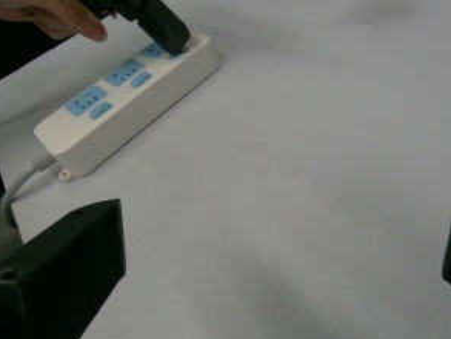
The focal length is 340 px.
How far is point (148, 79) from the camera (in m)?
0.277
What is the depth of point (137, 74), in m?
0.288
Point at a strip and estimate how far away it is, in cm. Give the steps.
Position in the image: (131, 105)
Opposite edges: (52, 157), (210, 38)
Size in pixels = sqrt((210 - 52)^2 + (157 - 38)^2) = 198 px
True size ≈ 16.0 cm
Depth = focal length * true size / size in pixels = 340 * 16.0 / 198 = 27.5 cm
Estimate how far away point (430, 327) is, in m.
0.132
